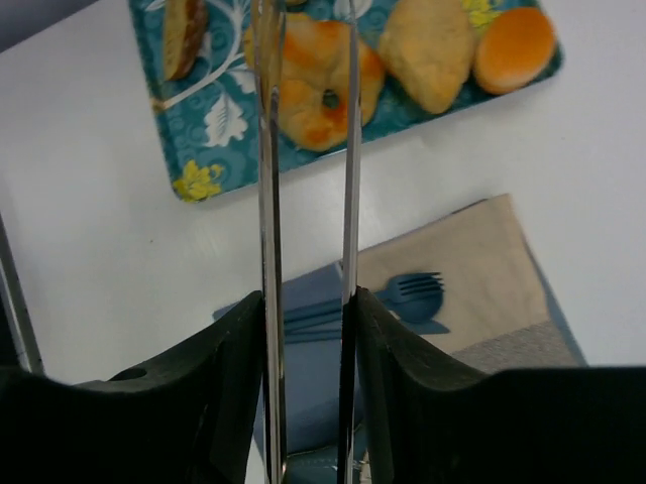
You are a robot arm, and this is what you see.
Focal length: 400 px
(1) distance camera pixel (497, 213)
Give it in millimeters. A rough figure will do.
Solution: 322 millimeters
(2) Is it pixel (463, 378) or pixel (535, 37) that's closer to the camera?
Solution: pixel (463, 378)
(3) Not the pixel distance, the real one: how far is pixel (356, 253) from the bread @ (308, 71) (millimeters)? A rough figure will do.
Solution: 156 millimeters
(4) What's the distance to pixel (314, 309) from the camera position (millimeters)? A rough figure will do.
Solution: 346 millimeters
(5) Say which is more distant from the camera: the bread @ (308, 71) or pixel (160, 203).
Solution: pixel (160, 203)
(6) I want to know how far pixel (340, 244) is from the camera. Give it in millimeters. A rough figure will do.
Solution: 359 millimeters
(7) Pixel (356, 253) — depth (millimeters)? A rough figure will do.
Solution: 341 millimeters
